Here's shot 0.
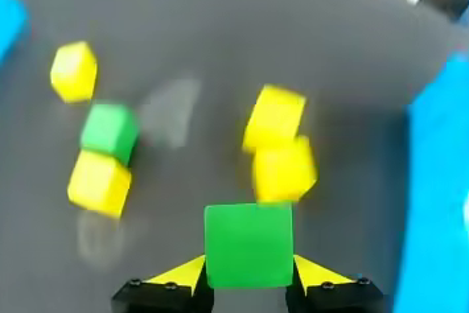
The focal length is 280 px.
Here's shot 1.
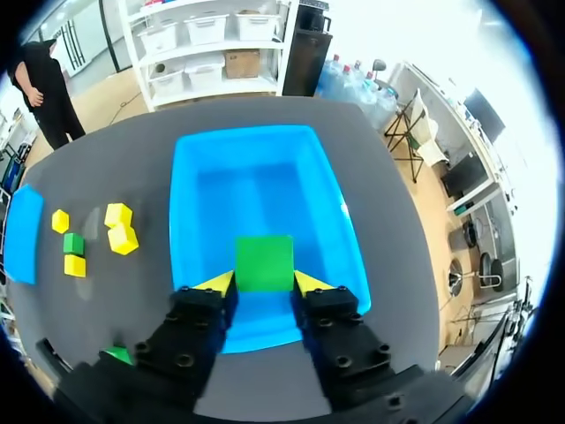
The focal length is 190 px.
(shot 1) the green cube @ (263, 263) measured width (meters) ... 0.036
